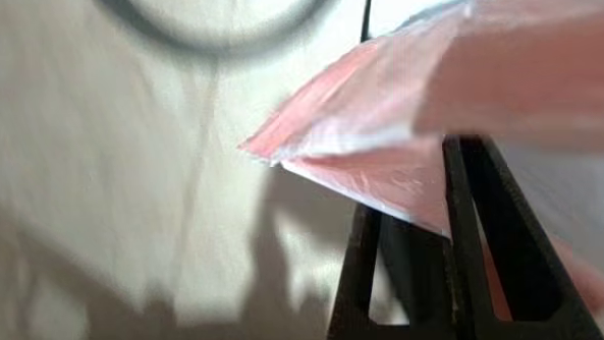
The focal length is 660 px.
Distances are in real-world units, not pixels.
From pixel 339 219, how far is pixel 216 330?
6.09 inches

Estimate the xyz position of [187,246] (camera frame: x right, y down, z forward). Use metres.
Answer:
(-0.092, 0.063, 0.555)

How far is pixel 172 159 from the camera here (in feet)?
1.742

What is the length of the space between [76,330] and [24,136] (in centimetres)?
18.6

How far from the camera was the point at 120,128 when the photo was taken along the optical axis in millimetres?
543

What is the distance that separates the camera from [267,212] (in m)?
0.519

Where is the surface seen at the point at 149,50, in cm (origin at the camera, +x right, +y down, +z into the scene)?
(-11.3, -9.0, 50.5)

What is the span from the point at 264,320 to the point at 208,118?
0.174 meters

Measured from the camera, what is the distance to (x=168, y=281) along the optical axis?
57.6cm

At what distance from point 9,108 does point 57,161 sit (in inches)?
2.45

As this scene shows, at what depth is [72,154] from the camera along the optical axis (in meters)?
0.576

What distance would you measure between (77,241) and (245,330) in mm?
171

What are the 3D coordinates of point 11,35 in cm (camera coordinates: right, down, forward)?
(-23.6, -11.2, 56.3)

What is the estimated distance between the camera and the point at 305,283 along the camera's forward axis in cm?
52.7

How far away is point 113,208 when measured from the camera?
575 millimetres

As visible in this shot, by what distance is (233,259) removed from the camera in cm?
54.3

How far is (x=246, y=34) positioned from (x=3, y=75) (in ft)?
0.797

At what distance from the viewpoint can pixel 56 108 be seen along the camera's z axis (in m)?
0.566
